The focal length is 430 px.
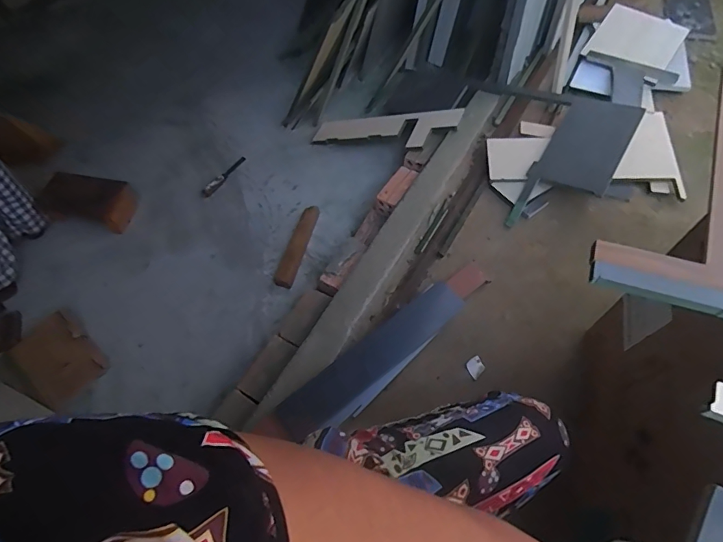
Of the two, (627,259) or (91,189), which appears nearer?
(627,259)

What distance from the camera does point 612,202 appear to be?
1325mm

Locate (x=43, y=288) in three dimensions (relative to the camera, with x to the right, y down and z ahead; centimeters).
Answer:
(-113.3, 6.4, 154.4)

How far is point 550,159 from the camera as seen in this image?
136.4 centimetres

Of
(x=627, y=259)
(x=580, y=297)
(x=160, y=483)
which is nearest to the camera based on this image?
(x=160, y=483)

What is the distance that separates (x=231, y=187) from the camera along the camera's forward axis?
1.69 meters

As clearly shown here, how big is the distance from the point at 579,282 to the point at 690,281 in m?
0.72

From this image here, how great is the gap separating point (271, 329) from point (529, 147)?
3.330 ft

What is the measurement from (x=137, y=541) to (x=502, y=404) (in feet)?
1.54

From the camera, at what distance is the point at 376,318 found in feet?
3.89

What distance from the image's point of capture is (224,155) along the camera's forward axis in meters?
1.78

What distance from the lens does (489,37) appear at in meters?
1.56

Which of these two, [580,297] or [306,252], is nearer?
[580,297]

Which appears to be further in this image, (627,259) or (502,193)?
(502,193)

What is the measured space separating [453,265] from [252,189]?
0.86 m

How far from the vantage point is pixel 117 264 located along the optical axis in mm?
1582

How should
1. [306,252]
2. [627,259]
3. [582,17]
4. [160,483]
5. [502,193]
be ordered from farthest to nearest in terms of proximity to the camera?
[582,17]
[306,252]
[502,193]
[627,259]
[160,483]

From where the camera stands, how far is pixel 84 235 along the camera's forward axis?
159.9 cm

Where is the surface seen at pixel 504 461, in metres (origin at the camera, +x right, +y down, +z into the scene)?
(0.159, 0.211, 0.481)

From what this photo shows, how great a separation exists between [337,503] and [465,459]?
297 millimetres

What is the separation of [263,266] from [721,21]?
211.8cm

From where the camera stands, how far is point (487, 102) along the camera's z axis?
5.112ft

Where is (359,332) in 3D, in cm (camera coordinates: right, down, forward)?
(-0.4, 16.8, 117.5)
